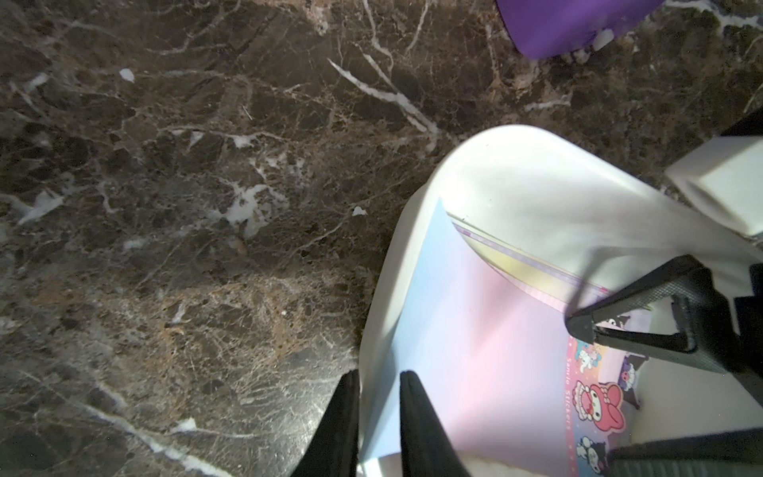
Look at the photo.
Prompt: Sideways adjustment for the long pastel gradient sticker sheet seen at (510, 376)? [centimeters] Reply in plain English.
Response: The side-to-side move that centers the gripper on the long pastel gradient sticker sheet seen at (510, 376) is 9.0 centimeters right.

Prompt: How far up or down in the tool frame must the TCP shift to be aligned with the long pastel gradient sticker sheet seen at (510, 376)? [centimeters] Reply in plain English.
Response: For the arm to point straight at the long pastel gradient sticker sheet seen at (510, 376), its up/down shift in the tool frame is 7.3 centimeters down.

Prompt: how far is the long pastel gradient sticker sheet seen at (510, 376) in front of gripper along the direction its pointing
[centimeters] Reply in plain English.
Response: In the pointing direction, the distance still to close between the jaws and the long pastel gradient sticker sheet seen at (510, 376) is 5.5 centimeters.

